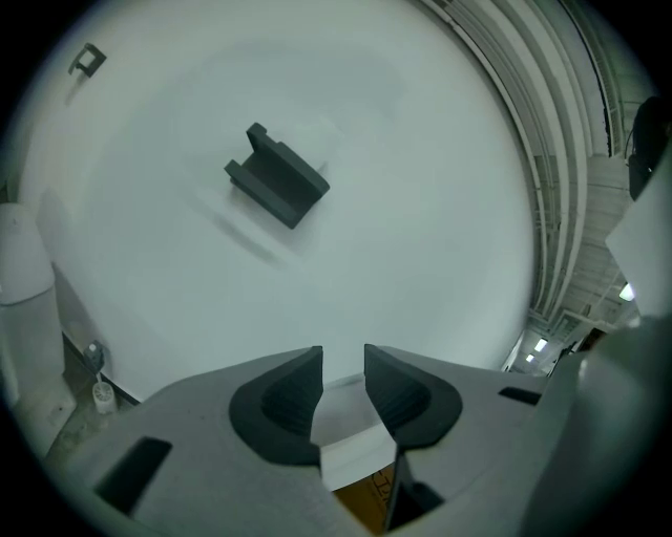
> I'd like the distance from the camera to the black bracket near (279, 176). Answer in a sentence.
Relative to the camera, the black bracket near (279, 176) sits at a depth of 9.8 in.
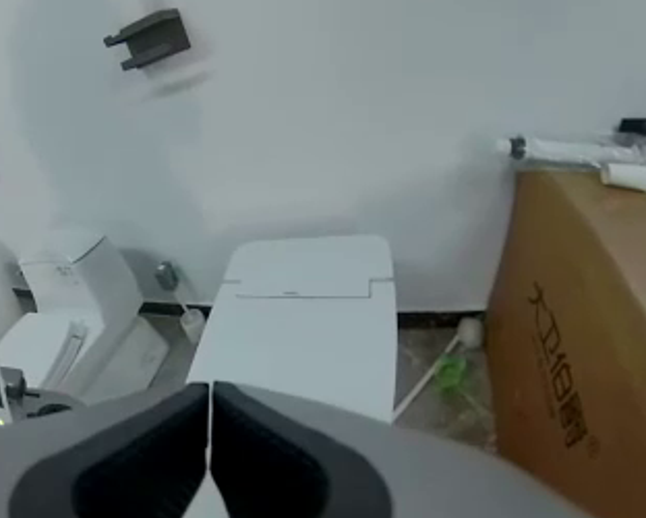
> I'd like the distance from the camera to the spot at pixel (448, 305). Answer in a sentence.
Relative to the camera, the spot at pixel (448, 305) sits at a depth of 42.7 in.
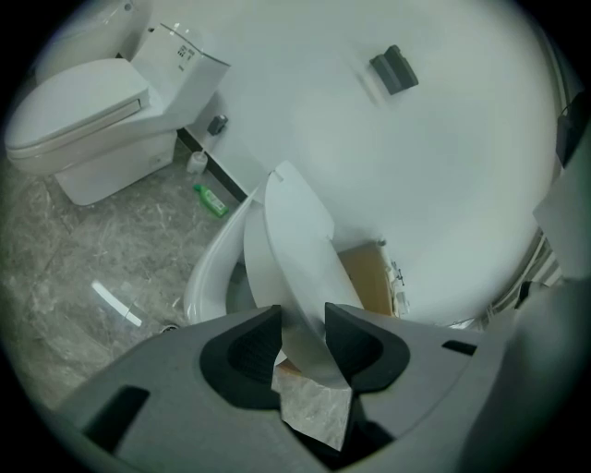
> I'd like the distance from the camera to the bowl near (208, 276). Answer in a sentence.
Relative to the camera, the bowl near (208, 276) sits at a depth of 8.4 in.
